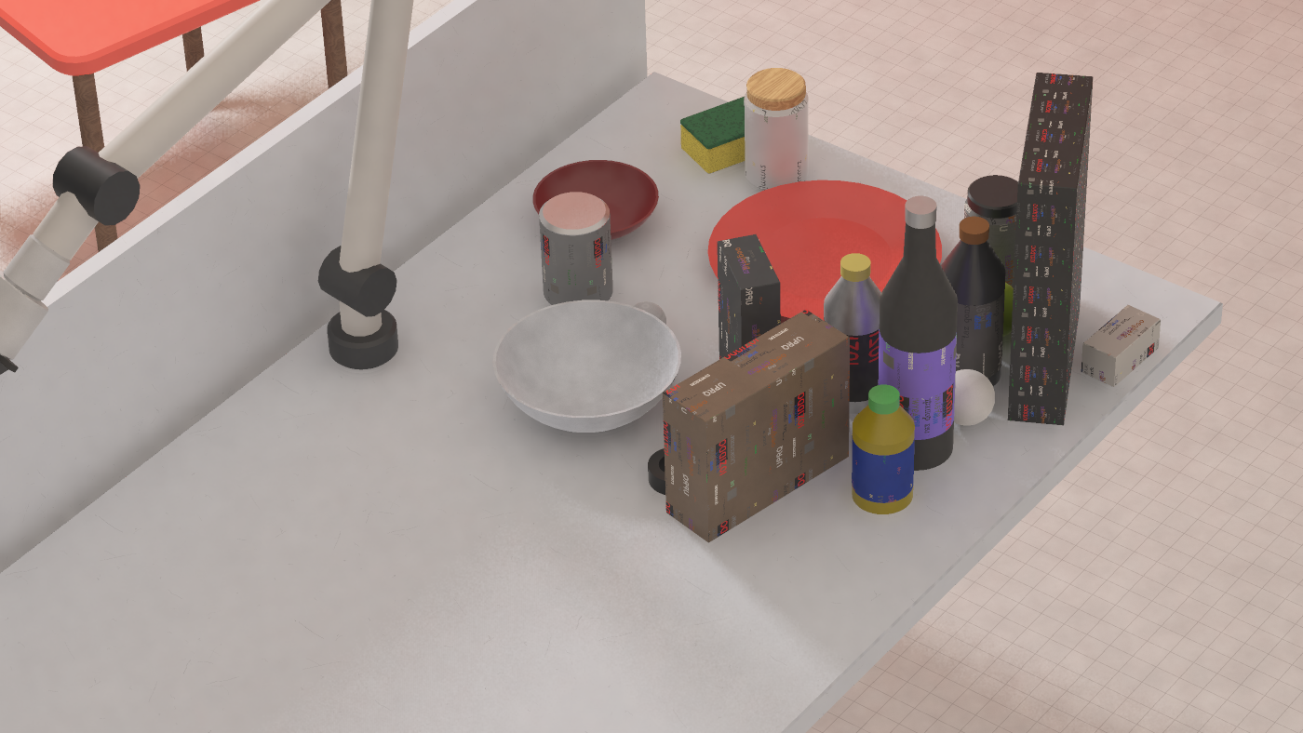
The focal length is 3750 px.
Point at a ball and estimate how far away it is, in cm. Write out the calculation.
Position in the image: (973, 397)
Edge pixels: (973, 424), (975, 371)
Span in the image = √((975 - 973)² + (424 - 371)²) = 53 px
Actual span ≈ 5.3 cm
Depth = focal length × actual span / span in the image = 3750 × 5.3 / 53 = 375.0 cm
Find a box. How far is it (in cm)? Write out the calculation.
Position in the image: (1049, 247)
Edge pixels: (1038, 422), (1058, 74)
Span in the image = √((1058 - 1038)² + (422 - 74)²) = 349 px
Actual span ≈ 35.1 cm
Depth = focal length × actual span / span in the image = 3750 × 35.1 / 349 = 377.1 cm
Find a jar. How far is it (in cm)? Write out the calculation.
Position in the image: (776, 128)
Edge pixels: (776, 68), (776, 185)
Span in the image = 185 - 68 = 117 px
Actual span ≈ 12.9 cm
Depth = focal length × actual span / span in the image = 3750 × 12.9 / 117 = 413.5 cm
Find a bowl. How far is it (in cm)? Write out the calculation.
Position in the image: (607, 184)
Edge pixels: (546, 176), (651, 212)
Span in the image = √((651 - 546)² + (212 - 176)²) = 111 px
Actual span ≈ 12.5 cm
Depth = focal length × actual span / span in the image = 3750 × 12.5 / 111 = 422.3 cm
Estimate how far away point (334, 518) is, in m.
3.704
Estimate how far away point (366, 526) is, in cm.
369.4
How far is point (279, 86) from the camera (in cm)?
549.5
